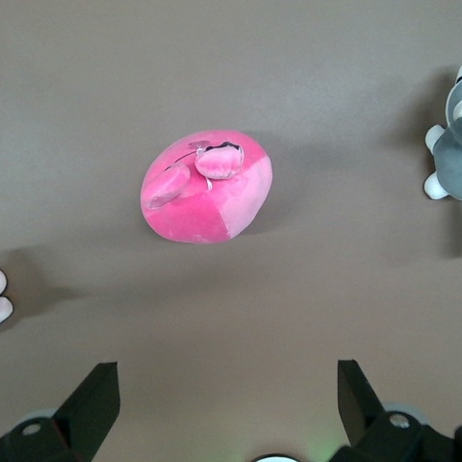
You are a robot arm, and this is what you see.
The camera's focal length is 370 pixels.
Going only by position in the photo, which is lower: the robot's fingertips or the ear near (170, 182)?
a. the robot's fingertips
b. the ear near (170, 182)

a. the robot's fingertips

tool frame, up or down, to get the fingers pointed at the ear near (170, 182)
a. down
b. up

b. up

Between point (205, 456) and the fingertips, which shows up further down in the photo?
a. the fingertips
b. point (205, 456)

b. point (205, 456)

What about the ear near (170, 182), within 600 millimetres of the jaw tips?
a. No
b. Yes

b. Yes

